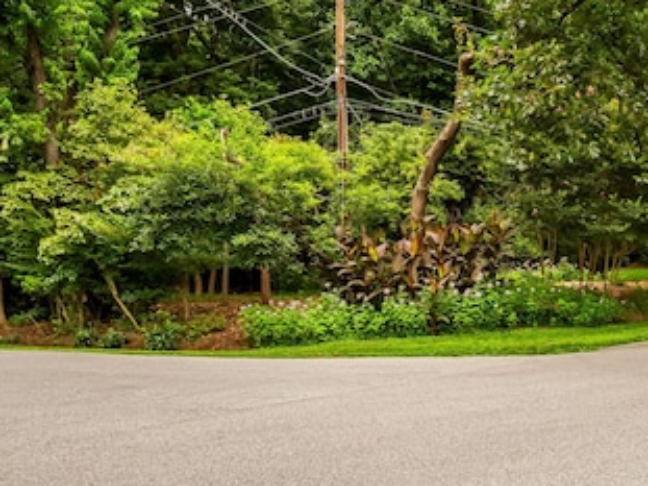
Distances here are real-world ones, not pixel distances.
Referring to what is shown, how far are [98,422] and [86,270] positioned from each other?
24.5 feet

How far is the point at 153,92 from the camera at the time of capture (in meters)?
21.1

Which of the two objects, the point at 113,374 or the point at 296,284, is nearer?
the point at 113,374

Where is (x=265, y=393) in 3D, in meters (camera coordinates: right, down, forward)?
(-0.48, 1.37, 5.42)

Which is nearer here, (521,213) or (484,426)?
(484,426)

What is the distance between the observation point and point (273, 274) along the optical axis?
14.6 metres

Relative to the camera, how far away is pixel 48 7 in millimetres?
13259

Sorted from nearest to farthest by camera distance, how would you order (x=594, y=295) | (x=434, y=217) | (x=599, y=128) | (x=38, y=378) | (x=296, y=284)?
(x=38, y=378)
(x=599, y=128)
(x=594, y=295)
(x=434, y=217)
(x=296, y=284)

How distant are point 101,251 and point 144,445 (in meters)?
7.60

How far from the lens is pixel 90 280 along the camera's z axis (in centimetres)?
1186

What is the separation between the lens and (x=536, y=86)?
781 cm

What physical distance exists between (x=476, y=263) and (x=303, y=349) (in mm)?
3531

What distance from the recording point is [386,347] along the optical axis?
7.79 m

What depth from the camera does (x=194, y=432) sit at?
427 centimetres

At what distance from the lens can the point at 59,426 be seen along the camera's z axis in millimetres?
4613

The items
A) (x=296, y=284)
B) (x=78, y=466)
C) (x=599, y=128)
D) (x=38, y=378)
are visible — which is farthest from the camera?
(x=296, y=284)

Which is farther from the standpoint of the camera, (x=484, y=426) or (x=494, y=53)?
(x=494, y=53)

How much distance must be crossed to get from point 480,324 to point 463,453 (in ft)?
18.6

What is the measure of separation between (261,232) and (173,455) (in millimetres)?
6455

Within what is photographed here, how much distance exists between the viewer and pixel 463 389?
202 inches

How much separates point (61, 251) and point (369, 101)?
44.7ft

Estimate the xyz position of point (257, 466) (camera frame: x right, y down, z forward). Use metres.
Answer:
(-0.36, 1.31, 3.48)

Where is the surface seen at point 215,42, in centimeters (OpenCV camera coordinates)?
(-359, -715, 2296)
